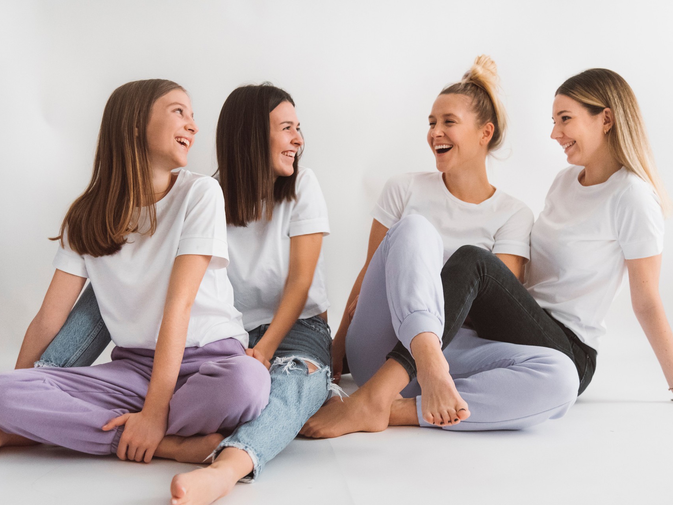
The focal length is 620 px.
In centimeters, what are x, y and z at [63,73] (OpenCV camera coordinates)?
(-98, -65, 225)

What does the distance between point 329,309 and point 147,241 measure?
113 centimetres

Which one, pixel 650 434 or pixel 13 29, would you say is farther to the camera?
pixel 13 29

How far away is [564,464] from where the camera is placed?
1208mm

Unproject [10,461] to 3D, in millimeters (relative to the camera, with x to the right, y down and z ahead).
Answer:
(-628, 403, 1204)

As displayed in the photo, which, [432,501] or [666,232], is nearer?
[432,501]

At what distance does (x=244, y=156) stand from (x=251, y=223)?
0.18m

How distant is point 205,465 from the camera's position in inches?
47.0

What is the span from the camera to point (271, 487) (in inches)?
42.3

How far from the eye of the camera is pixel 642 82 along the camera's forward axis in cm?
252

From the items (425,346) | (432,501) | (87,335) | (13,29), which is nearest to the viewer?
(432,501)

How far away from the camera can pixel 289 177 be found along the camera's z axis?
1.74 m

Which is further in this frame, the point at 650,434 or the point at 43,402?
the point at 650,434

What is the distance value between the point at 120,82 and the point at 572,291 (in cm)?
171

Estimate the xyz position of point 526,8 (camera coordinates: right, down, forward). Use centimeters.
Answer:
(76, -97, 247)

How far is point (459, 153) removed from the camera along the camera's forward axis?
1860 mm

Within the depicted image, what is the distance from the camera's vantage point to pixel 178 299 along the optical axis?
1284 mm

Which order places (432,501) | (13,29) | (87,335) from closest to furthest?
(432,501)
(87,335)
(13,29)

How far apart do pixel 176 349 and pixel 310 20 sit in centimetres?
156

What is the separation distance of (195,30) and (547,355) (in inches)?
67.4

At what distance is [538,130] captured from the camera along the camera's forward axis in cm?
248

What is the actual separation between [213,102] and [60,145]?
0.57 m

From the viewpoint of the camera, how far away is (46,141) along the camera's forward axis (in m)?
2.22
